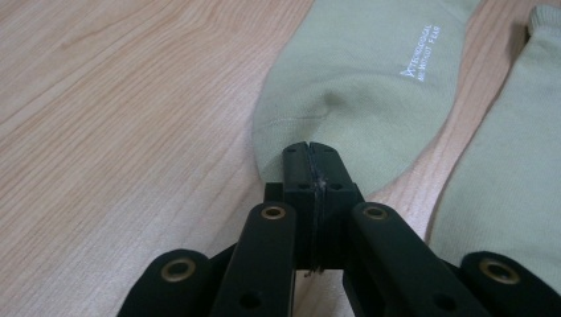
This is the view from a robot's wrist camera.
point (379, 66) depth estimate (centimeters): 12
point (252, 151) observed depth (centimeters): 11
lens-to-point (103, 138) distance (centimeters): 12
